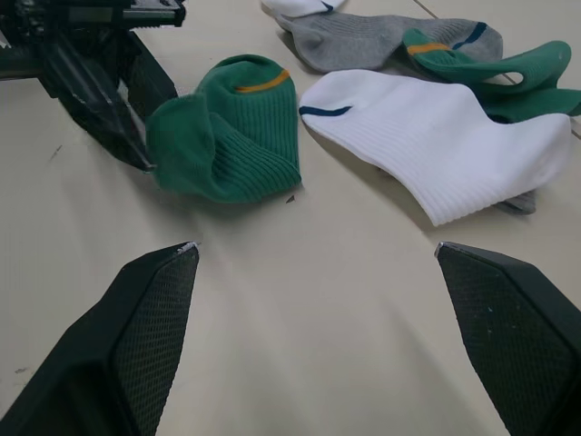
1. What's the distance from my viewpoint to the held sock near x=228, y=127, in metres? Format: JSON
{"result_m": 0.225}
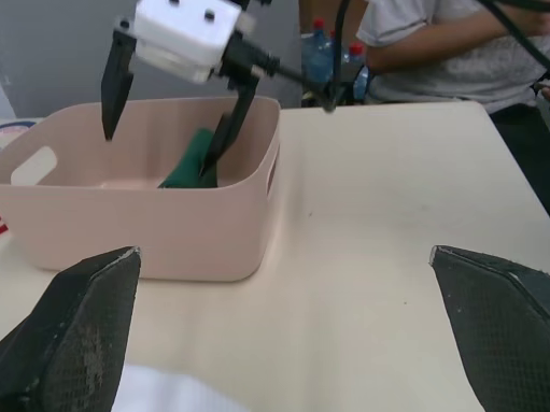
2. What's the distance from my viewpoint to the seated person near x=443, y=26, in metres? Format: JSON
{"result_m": 0.910}
